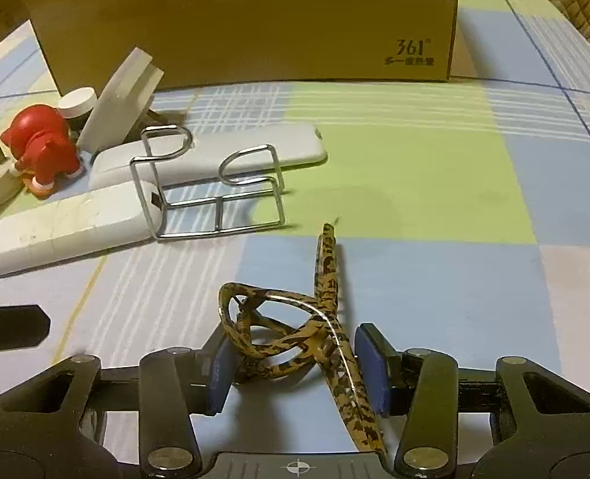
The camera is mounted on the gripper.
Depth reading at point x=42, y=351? about 18 cm
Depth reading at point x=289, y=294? about 14 cm
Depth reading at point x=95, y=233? about 21 cm
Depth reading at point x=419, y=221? about 22 cm
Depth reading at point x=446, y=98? about 29 cm
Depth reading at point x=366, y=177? about 24 cm
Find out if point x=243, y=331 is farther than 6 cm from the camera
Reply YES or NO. YES
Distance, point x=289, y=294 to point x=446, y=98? about 22 cm
